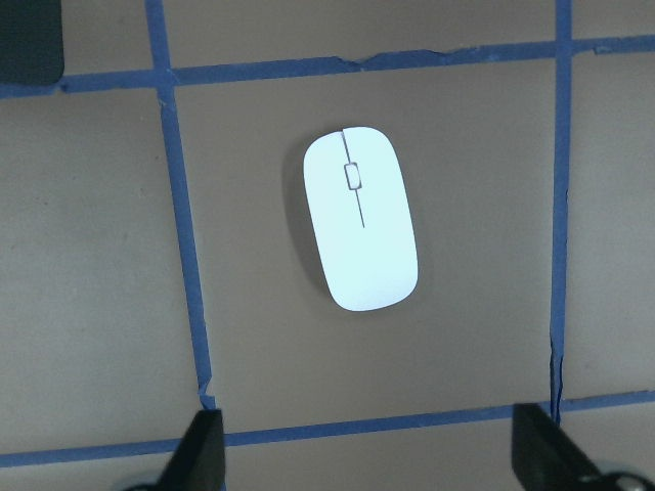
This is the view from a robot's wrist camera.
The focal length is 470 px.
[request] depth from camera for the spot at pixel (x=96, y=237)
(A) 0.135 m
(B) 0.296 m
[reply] (B) 0.296 m
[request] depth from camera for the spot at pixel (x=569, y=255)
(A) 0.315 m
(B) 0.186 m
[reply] (A) 0.315 m
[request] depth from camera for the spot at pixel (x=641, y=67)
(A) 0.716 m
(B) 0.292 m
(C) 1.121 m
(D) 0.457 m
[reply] (B) 0.292 m
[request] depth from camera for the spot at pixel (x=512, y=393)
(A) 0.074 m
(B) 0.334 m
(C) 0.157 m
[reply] (B) 0.334 m
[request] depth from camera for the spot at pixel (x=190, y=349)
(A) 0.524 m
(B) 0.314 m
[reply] (B) 0.314 m
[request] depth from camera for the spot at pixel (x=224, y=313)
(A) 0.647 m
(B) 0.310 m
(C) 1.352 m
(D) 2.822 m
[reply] (B) 0.310 m
